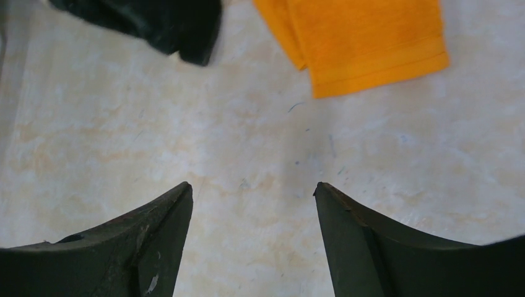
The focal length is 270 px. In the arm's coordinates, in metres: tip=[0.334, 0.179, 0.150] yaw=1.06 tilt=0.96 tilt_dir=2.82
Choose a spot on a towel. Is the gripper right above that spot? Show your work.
Towel: at (367, 43)
Going straight down, the gripper lands at: (290, 178)
Error right in the picture ≈ 0.074 m
Error up in the picture ≈ 0.124 m
Picture right, in the arm's axes = (cos(yaw), sin(yaw)) = (cos(1.06), sin(1.06)) = (0.489, 0.872)
Picture up, in the arm's axes = (-sin(yaw), cos(yaw)) = (-0.872, 0.489)
Move = error right · picture right + error up · picture up = 0.074 · (0.489, 0.872) + 0.124 · (-0.872, 0.489) = (-0.072, 0.125) m
Goal = tip + move = (0.334, 0.179) + (-0.072, 0.125) = (0.262, 0.304) m
Distance to move = √((-0.072)² + 0.125²) = 0.144 m
Lined up (within 0.02 m)? 0.144 ≥ 0.02, so no
